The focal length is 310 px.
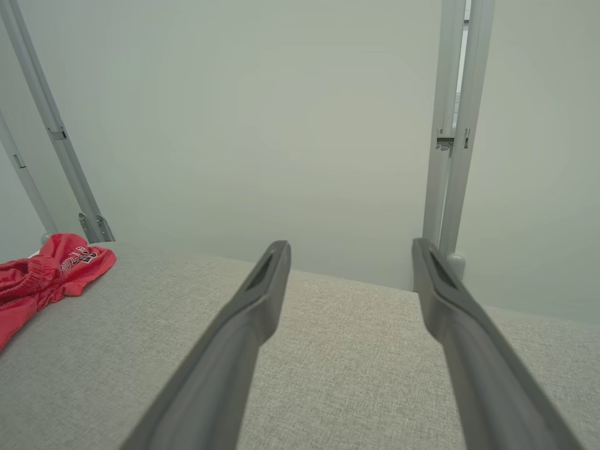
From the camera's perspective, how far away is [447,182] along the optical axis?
54.3 centimetres

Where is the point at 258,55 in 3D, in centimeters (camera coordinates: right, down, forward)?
(-7.6, -31.6, 58.3)

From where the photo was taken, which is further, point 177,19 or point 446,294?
point 177,19

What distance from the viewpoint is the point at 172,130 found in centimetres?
74.1

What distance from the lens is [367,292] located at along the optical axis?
13.90 inches

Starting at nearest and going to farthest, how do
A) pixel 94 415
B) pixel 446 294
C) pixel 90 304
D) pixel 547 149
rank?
pixel 446 294 < pixel 94 415 < pixel 90 304 < pixel 547 149

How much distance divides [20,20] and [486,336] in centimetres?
110.5

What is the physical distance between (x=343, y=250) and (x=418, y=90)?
1.197ft

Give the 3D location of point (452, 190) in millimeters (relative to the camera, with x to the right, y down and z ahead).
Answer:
(284, -63, 545)

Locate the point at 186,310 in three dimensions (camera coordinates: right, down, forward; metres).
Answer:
(-0.122, 0.093, 0.351)

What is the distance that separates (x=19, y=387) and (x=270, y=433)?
0.231 meters

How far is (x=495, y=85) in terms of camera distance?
1.473 feet

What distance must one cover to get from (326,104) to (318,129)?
50 mm

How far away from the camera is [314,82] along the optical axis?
563mm

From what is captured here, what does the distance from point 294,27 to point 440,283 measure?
0.581 metres

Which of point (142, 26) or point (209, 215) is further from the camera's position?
point (209, 215)

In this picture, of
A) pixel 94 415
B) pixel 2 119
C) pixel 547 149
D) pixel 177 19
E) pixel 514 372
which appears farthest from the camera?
pixel 2 119

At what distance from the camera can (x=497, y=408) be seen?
0.053m

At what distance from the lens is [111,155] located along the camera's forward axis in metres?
0.856

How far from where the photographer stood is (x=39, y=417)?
254 millimetres

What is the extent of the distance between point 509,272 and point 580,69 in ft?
1.207

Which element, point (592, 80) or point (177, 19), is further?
point (177, 19)

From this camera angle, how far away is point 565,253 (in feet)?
1.650
